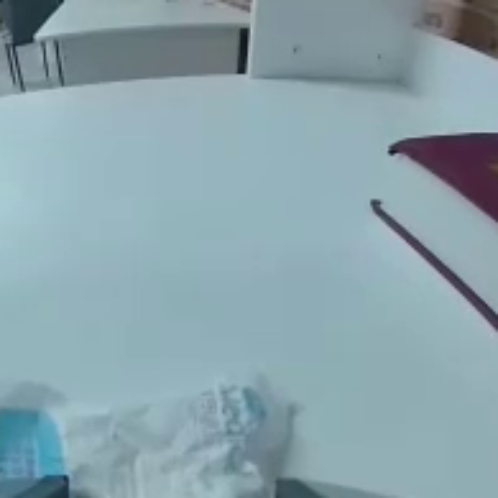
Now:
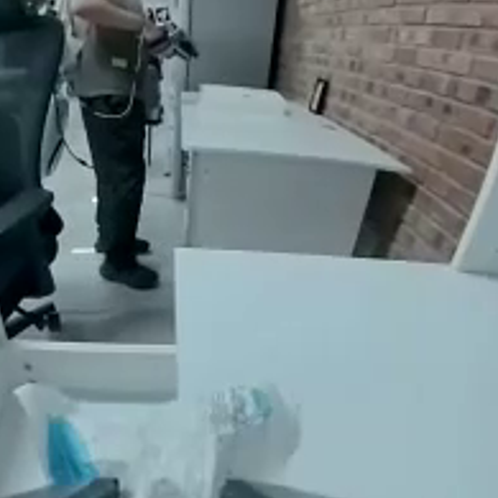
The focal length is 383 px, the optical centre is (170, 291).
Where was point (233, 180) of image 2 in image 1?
[95, 59]
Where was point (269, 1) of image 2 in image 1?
out of view
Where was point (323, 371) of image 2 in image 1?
[32, 155]
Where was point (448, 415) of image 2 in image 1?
[149, 168]
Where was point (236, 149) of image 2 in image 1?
[88, 32]
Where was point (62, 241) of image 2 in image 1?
out of view
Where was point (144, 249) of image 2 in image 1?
hidden
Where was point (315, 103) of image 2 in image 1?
out of view
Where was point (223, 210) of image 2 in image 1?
hidden
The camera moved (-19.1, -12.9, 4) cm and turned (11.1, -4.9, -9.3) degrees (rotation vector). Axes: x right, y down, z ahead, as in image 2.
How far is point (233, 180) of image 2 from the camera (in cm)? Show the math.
Match in image 1: (95, 59)
Lens distortion: too large to triangulate
Estimated depth ≈ 94.5 cm
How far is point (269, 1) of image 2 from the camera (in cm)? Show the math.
Match in image 1: out of view, so can't triangulate
Estimated depth ≈ 184.9 cm
